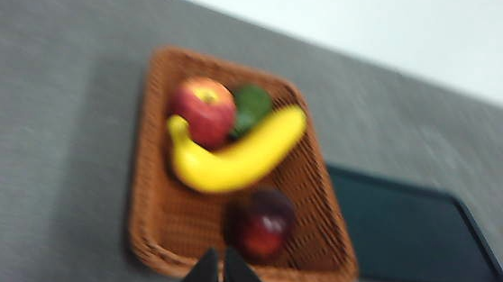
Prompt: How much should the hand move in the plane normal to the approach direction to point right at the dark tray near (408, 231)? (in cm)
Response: It's 22.8 cm right and 18.6 cm down in the gripper's frame.

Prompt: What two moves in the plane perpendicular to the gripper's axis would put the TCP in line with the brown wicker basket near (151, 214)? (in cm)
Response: Go 5.4 cm left and 7.7 cm down.

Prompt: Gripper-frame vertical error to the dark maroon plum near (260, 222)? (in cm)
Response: Move 9.7 cm down.

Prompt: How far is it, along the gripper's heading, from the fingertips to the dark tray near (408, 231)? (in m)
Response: 0.337 m along the approach axis.

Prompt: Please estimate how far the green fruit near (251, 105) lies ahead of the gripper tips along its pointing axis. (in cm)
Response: 34.0 cm or so.

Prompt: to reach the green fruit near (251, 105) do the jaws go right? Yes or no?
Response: yes

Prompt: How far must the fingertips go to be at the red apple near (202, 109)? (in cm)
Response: About 28.4 cm straight-line.

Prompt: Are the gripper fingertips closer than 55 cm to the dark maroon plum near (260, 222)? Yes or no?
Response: yes

